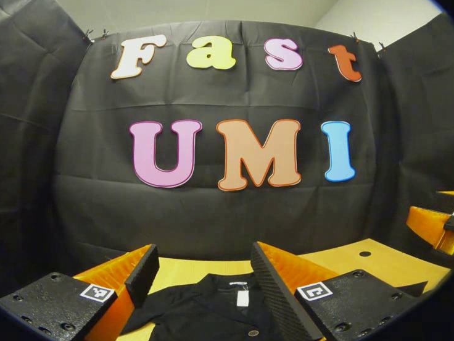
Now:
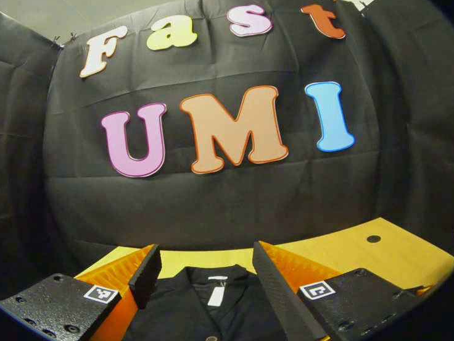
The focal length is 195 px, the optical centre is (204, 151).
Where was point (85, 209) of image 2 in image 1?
[97, 212]
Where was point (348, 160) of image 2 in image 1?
[347, 190]
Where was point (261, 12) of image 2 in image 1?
[295, 47]
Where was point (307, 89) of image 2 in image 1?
[323, 126]
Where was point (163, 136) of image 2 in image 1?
[195, 152]
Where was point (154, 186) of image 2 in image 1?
[176, 198]
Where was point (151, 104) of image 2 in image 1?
[186, 120]
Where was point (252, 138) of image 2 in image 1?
[274, 164]
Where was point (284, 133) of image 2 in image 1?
[300, 162]
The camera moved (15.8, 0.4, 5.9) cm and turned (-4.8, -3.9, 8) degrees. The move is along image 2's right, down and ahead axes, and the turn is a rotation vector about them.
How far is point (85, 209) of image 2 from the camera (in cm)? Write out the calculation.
Same point in image 1: (97, 212)
Lens distortion: too large to triangulate
Depth: about 72.3 cm
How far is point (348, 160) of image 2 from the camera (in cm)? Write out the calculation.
Same point in image 1: (347, 190)
Lens distortion: too large to triangulate
Depth: about 57.5 cm
